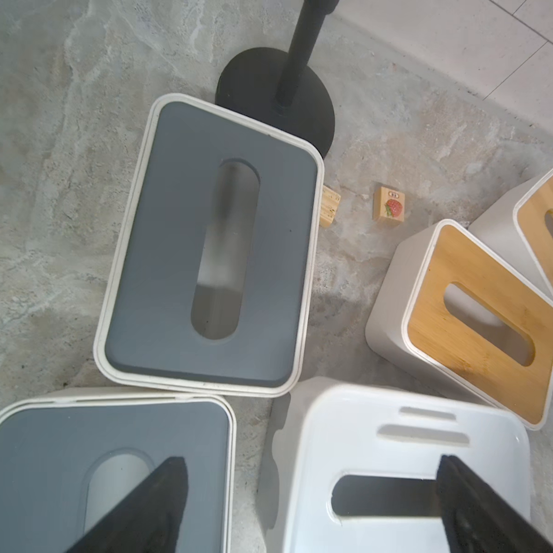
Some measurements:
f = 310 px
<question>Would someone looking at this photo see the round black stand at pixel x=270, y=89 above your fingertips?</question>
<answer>Yes.</answer>
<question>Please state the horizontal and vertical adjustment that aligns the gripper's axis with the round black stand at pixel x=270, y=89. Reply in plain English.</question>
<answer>Aligning the claw with the round black stand at pixel x=270, y=89 in the gripper frame takes 0.040 m to the left and 0.114 m up.</answer>
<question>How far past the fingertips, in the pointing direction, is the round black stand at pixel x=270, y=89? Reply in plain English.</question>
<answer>The forward offset of the round black stand from the gripper's fingertips along the gripper's pointing direction is 0.263 m.</answer>
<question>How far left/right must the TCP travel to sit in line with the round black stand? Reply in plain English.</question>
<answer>Measured sideways from the fingers, the position of the round black stand is 0.040 m to the left.</answer>
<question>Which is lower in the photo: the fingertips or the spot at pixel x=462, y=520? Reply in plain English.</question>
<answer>In the photo, the spot at pixel x=462, y=520 appears lower than the fingertips.</answer>
